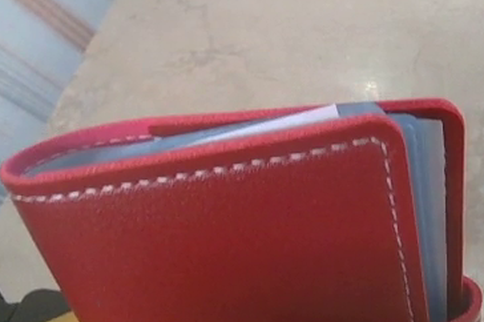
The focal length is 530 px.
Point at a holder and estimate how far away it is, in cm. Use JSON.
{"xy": [233, 252], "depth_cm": 8.6}
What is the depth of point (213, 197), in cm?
8.1
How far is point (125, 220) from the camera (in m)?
0.084
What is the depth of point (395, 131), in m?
0.073
